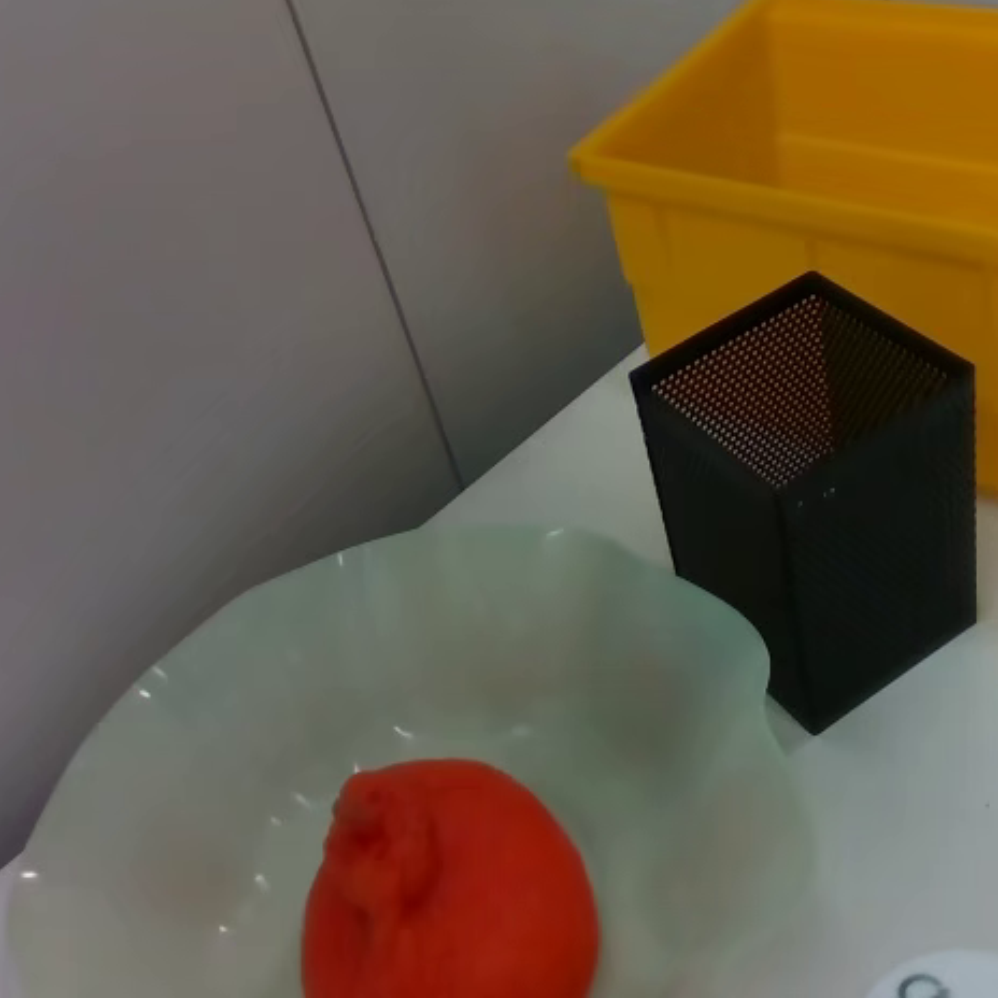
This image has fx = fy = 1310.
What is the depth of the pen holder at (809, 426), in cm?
42.5
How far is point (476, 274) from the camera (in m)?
0.569
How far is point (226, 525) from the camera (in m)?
0.508
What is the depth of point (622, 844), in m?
0.392
